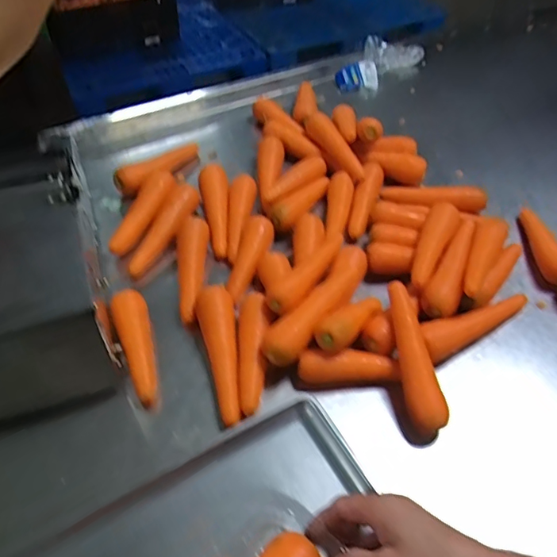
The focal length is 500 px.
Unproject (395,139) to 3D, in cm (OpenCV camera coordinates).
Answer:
(20.8, -24.8, 89.2)

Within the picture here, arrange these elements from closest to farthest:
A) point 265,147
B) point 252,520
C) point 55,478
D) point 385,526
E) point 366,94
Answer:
point 385,526, point 252,520, point 55,478, point 265,147, point 366,94

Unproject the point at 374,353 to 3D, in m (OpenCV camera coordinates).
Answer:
(0.122, 0.096, 0.641)

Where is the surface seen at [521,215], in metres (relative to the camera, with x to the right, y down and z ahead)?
(0.405, -0.105, 0.836)

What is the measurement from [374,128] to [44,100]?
59.4 cm

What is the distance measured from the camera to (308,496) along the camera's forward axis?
44.5 cm

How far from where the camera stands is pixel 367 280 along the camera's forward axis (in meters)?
0.739

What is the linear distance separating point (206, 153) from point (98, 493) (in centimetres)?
63.1

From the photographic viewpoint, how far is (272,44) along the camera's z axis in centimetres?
250.0

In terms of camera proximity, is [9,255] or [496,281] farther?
[496,281]

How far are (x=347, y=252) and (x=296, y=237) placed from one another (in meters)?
0.087

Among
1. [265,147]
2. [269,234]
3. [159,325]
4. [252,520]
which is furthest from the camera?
[265,147]

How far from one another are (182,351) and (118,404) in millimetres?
100

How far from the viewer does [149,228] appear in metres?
0.763

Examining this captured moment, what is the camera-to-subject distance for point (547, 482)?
1.873 ft

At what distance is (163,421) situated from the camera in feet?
1.964

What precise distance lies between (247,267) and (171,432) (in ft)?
0.824

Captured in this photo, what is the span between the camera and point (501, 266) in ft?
2.365

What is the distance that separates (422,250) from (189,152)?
45.9cm

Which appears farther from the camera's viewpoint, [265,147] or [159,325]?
[265,147]

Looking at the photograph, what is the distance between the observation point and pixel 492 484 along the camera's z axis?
0.580 m

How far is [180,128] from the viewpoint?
1.006 meters

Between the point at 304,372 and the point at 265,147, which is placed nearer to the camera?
the point at 304,372
